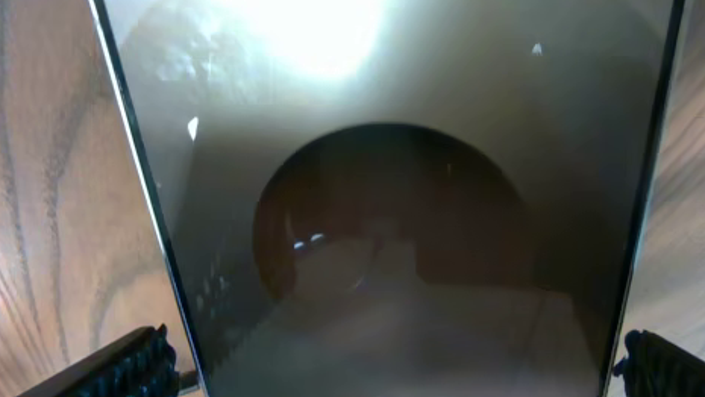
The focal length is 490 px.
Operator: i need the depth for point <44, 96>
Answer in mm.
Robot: Point <44, 96> is at a depth of 185 millimetres.
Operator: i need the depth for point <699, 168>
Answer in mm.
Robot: Point <699, 168> is at a depth of 259 millimetres.
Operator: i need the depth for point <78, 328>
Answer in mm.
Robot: Point <78, 328> is at a depth of 291 millimetres.
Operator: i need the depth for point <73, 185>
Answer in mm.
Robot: Point <73, 185> is at a depth of 216 millimetres.
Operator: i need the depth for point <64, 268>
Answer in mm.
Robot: Point <64, 268> is at a depth of 253 millimetres.
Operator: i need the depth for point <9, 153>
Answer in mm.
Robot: Point <9, 153> is at a depth of 201 millimetres.
